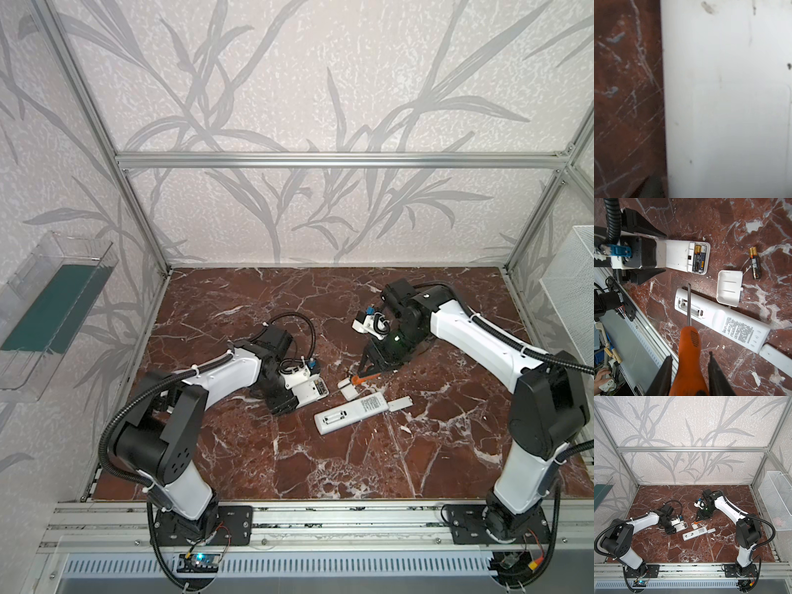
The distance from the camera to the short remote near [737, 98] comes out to 80mm.
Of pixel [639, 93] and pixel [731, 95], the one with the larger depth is pixel [639, 93].
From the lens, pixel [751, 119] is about 82mm away.
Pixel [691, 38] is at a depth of 76mm.
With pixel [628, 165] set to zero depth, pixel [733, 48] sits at -43mm.
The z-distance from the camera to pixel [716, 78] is 79mm.
